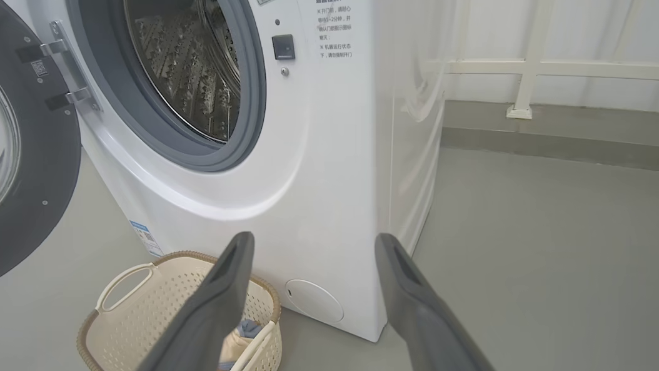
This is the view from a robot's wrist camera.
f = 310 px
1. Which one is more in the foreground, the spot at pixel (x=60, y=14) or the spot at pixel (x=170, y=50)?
spot at pixel (x=60, y=14)
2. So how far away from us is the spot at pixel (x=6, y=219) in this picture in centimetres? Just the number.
41.3
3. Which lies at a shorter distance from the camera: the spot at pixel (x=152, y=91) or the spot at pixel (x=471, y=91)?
spot at pixel (x=152, y=91)
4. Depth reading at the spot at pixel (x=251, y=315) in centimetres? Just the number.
52.9
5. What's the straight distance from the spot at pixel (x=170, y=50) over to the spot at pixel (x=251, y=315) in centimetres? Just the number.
48.7
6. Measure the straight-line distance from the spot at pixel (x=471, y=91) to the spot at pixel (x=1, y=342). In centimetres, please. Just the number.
141.1
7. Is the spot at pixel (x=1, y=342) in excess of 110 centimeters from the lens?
no
